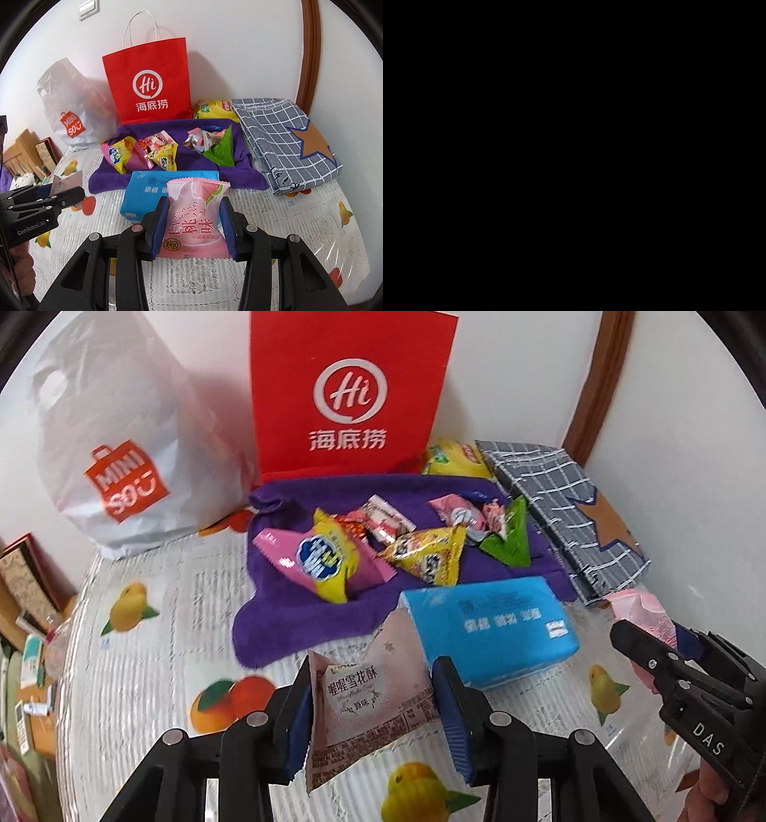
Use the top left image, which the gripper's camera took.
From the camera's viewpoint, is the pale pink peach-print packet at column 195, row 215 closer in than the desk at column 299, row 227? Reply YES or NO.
YES

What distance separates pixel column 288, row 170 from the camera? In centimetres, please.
26 cm

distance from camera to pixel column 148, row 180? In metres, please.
0.23 m

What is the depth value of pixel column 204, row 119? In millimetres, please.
413 mm

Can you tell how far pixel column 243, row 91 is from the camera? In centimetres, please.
47 cm

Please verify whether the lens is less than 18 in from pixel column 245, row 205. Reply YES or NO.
YES

